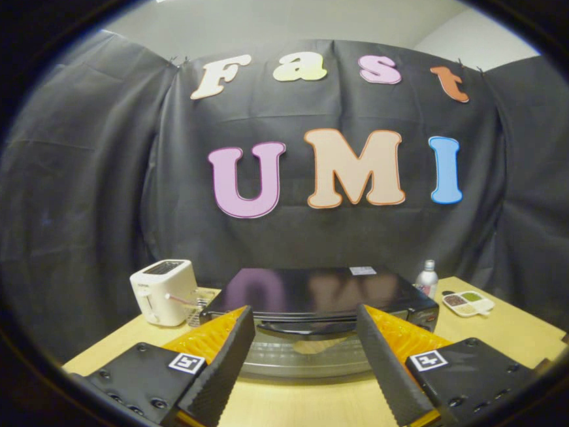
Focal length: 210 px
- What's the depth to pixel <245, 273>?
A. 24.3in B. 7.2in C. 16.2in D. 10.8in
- C.
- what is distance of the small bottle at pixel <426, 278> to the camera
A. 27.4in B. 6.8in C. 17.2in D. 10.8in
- C.
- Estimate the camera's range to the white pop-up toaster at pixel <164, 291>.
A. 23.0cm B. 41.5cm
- B.
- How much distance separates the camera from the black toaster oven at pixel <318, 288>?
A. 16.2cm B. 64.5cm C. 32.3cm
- C.
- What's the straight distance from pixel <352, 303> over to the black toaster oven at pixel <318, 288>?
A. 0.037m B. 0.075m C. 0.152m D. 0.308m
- B.
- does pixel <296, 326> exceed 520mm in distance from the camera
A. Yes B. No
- B.
